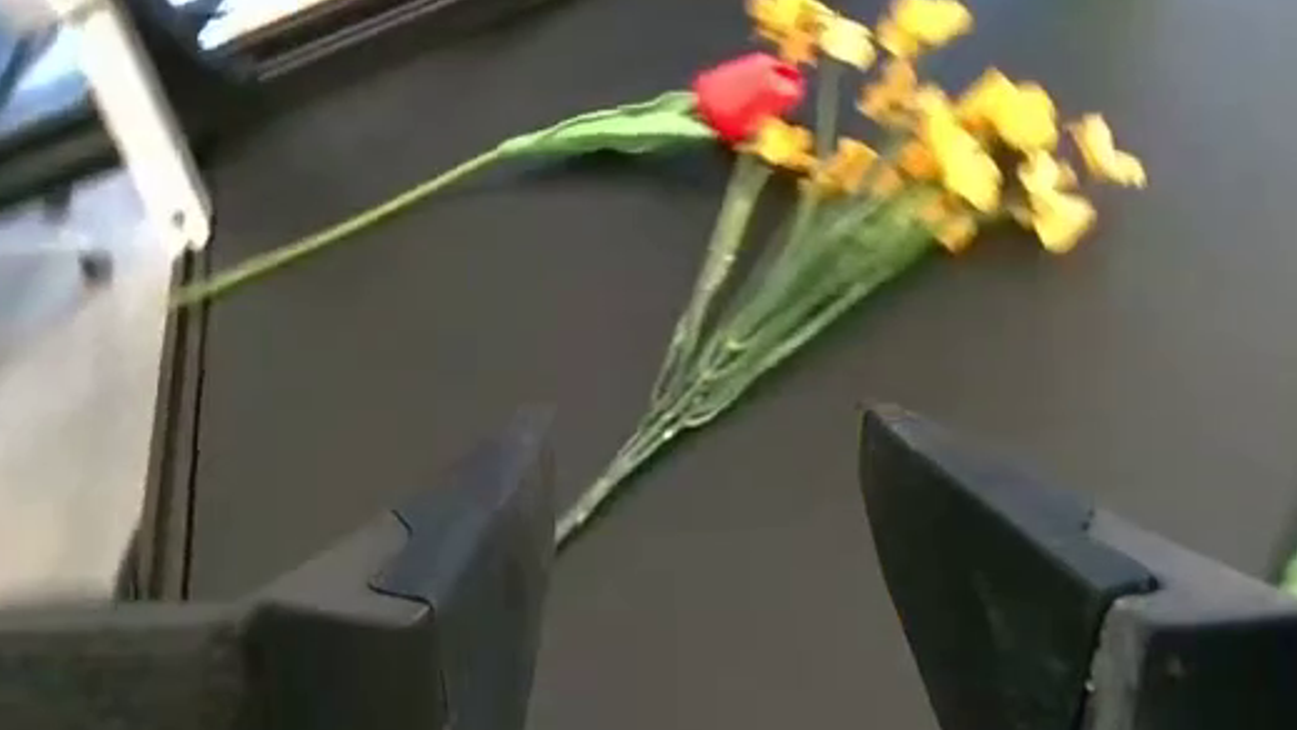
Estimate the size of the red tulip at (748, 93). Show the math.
Actual size ≈ 4.6 cm
Opposite edges: (701, 117), (795, 70)
Apparent size = √((795 − 701)² + (117 − 70)²) = 105 px
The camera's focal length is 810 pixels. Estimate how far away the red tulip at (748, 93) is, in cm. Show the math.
Distance = focal length × actual size ÷ apparent size = 810 × 4.6 ÷ 105 = 35.5 cm
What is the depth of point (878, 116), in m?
0.34
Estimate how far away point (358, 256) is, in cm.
39.1
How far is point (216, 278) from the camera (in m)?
0.41
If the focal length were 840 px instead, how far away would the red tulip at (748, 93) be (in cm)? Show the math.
Distance = focal length × actual size ÷ apparent size = 840 × 4.6 ÷ 105 = 36.8 cm
